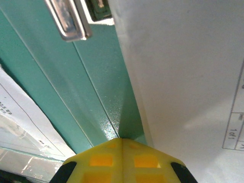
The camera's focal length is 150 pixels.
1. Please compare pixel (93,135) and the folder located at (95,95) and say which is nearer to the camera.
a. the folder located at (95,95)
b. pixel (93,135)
a. the folder located at (95,95)
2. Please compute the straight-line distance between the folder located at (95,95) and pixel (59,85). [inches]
0.7 inches
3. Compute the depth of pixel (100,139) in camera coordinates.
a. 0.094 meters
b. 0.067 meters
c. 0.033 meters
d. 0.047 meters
a. 0.094 meters
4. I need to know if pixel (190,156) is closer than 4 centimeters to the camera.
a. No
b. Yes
a. No
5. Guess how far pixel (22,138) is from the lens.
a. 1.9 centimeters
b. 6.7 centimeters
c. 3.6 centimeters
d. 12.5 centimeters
d. 12.5 centimeters
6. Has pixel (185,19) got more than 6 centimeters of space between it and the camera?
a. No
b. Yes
a. No
